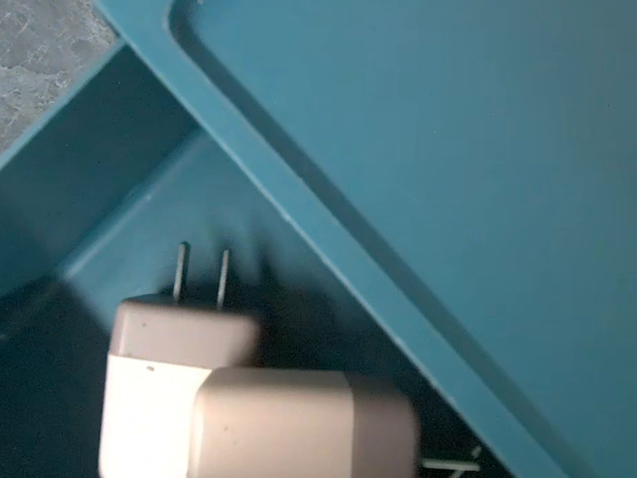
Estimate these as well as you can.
Q: Tell me if the spot at (x=568, y=402) is farther away than the spot at (x=95, y=275).
[a] Yes
[b] No
A: b
Q: Which of these two is further from the camera: the spot at (x=136, y=150), the spot at (x=191, y=108)?
[a] the spot at (x=191, y=108)
[b] the spot at (x=136, y=150)
A: b
Q: camera to the spot at (x=49, y=185) distance pls
[a] 4.2 in
[b] 12.4 in
[c] 2.5 in
[d] 7.2 in
A: a
Q: camera to the spot at (x=314, y=435) distance pls
[a] 5.5 in
[b] 3.4 in
A: b
Q: Looking at this photo, what's the depth of the spot at (x=169, y=62)?
[a] 3.1 in
[b] 1.6 in
[c] 5.9 in
A: a
